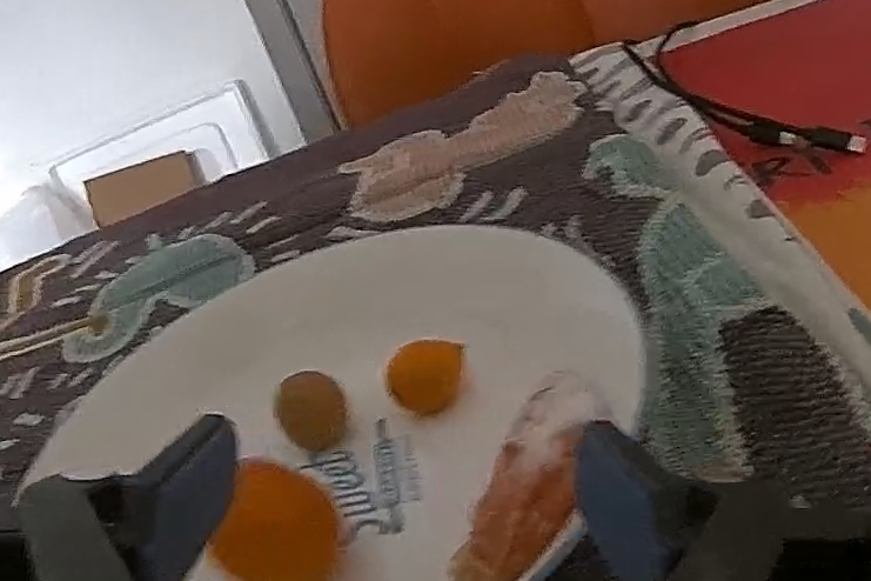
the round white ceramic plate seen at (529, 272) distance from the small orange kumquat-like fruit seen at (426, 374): 0.048 metres
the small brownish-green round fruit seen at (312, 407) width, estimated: 0.025 metres
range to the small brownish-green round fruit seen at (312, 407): 0.286 metres
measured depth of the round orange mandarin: 0.224 metres
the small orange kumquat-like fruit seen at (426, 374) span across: 0.026 metres
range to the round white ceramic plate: 0.291 metres
